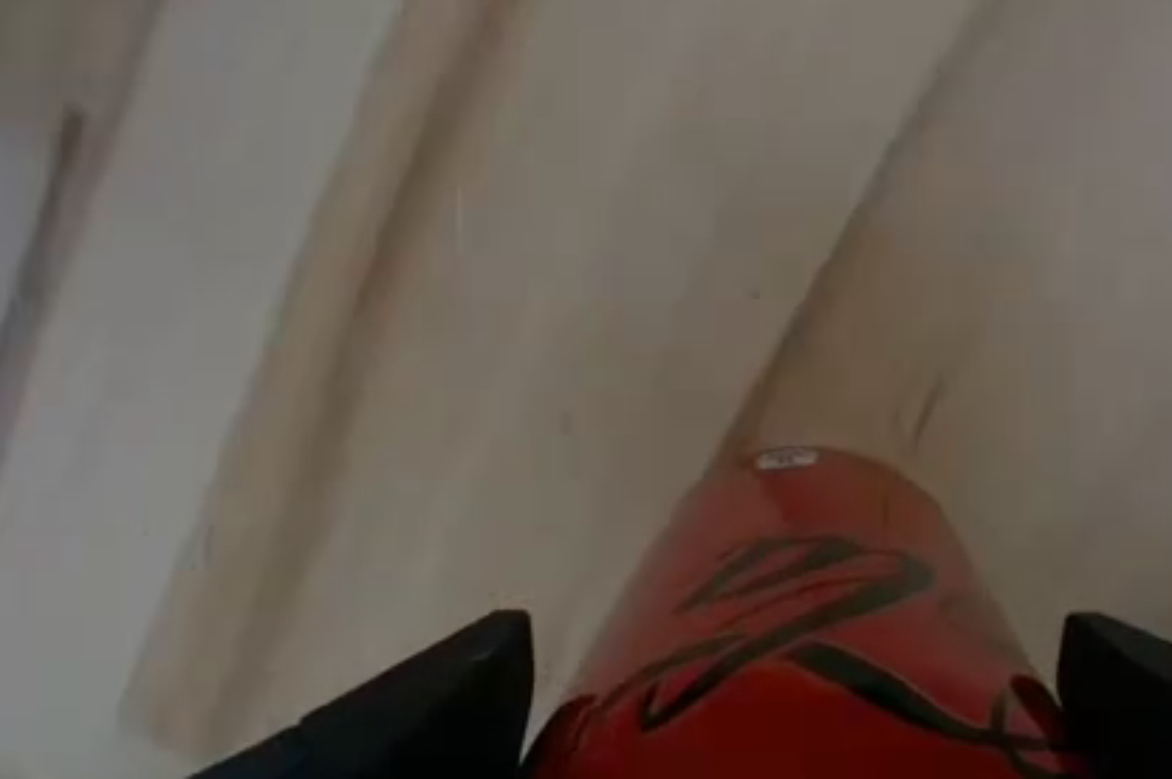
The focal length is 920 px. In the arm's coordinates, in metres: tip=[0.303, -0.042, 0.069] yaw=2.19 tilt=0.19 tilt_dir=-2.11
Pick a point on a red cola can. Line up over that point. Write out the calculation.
Red cola can: at (806, 723)
Going straight down, the gripper lands at: (804, 659)
Error right in the image: about 0.000 m
Error up in the image: about 0.007 m (as if seen from straight overhead; perspective puts the point's pixel below the landing spot)
Image right, in the arm's axes = (cos(yaw), sin(yaw)) = (cos(2.19), sin(2.19)) = (-0.580, 0.814)
Image up, in the arm's axes = (-sin(yaw), cos(yaw)) = (-0.814, -0.580)
Move = error right * image right + error up * image up = 0.000 * (-0.580, 0.814) + 0.007 * (-0.814, -0.580) = (-0.006, -0.004) m
Goal = tip + move = (0.303, -0.042) + (-0.006, -0.004) = (0.297, -0.046) m
Distance to move = sqrt((-0.006)^2 + (-0.004)^2) = 0.007 m
Lined up before the move (within 0.02 m)? 0.007 < 0.02, so yes
